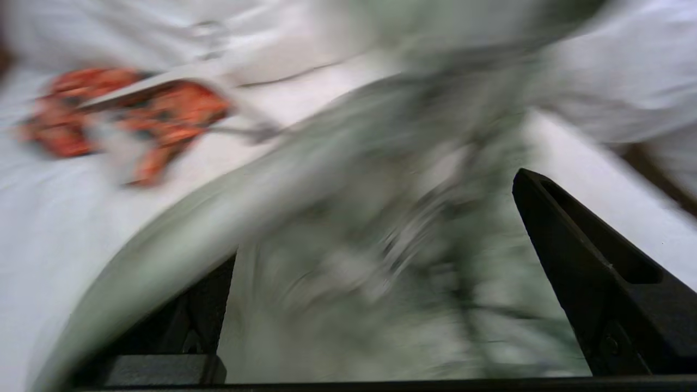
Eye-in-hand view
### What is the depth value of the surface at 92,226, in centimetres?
About 54.0 centimetres from the camera.

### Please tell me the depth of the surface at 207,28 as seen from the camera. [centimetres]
About 73.4 centimetres.

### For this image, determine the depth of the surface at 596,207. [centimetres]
Somewhere near 50.9 centimetres.

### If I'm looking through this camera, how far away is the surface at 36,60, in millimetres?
Roughly 844 millimetres.

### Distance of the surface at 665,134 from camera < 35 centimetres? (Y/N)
N.

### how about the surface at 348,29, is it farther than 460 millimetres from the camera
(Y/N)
Y.

